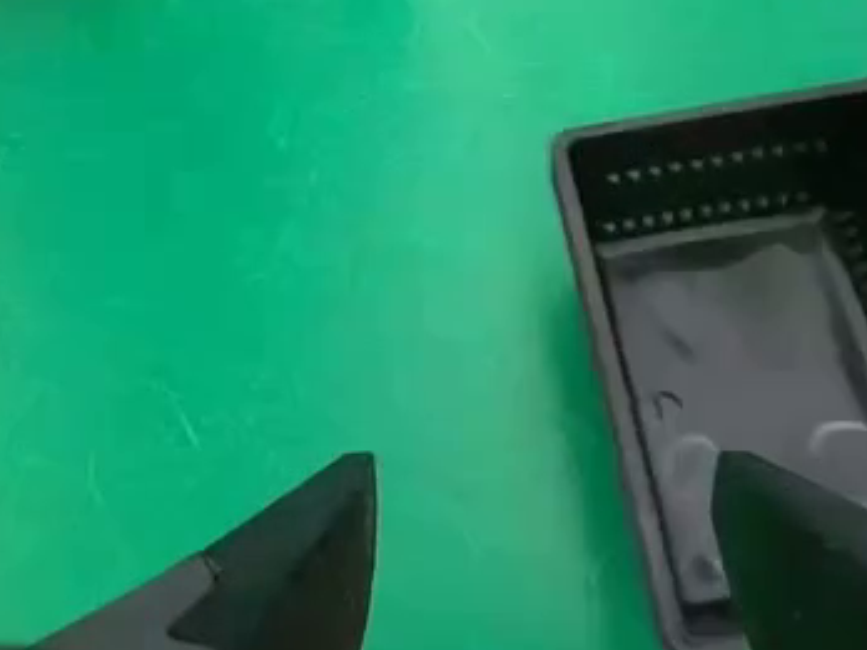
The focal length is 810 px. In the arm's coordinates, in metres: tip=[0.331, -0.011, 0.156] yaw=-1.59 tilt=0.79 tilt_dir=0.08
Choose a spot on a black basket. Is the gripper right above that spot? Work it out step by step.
Black basket: at (813, 342)
Where the gripper would land: (551, 613)
Offset right in the image: about 0.095 m
Offset up in the image: about 0.091 m
Image right, in the arm's axes = (cos(yaw), sin(yaw)) = (cos(-1.59), sin(-1.59)) = (-0.019, -1.000)
Image up, in the arm's axes = (-sin(yaw), cos(yaw)) = (1.000, -0.019)
Move = offset right * image right + offset up * image up = 0.095 * (-0.019, -1.000) + 0.091 * (1.000, -0.019) = (0.089, -0.097) m
Target = tip + move = (0.331, -0.011) + (0.089, -0.097) = (0.420, -0.108) m
Length of the move = sqrt(0.089^2 + (-0.097)^2) = 0.132 m
Lined up (within 0.02 m)? 0.132 >= 0.02, so no
